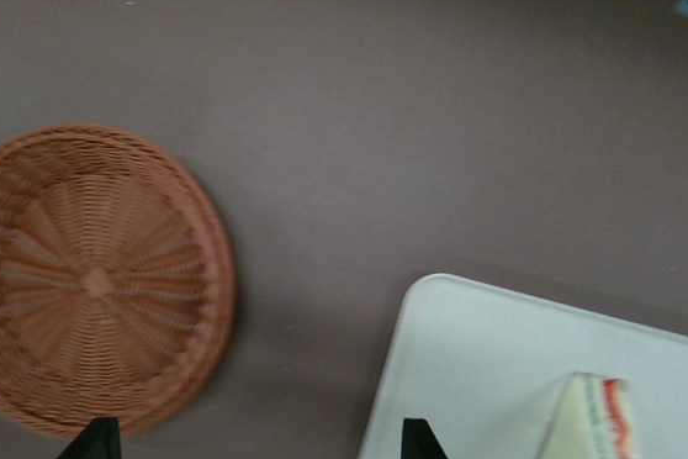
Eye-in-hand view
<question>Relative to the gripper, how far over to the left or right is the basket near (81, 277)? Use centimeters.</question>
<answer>Close to 20.5 centimeters to the left.</answer>
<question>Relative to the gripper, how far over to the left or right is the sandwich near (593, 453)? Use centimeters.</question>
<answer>Close to 26.8 centimeters to the right.</answer>
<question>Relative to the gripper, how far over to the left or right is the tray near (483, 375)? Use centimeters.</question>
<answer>Close to 19.1 centimeters to the right.</answer>
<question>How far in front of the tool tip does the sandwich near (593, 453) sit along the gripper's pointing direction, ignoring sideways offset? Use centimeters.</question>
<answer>22.6 centimeters.</answer>
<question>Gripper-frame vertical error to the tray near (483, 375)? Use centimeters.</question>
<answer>It's 9.8 centimeters down in the gripper's frame.</answer>
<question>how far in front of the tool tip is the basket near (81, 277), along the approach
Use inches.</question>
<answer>About 12.5 inches along the axis.</answer>
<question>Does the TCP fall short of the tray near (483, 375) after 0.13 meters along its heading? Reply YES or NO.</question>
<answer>YES</answer>
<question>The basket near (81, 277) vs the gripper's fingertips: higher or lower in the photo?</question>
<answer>The basket near (81, 277) is higher in the photo.</answer>
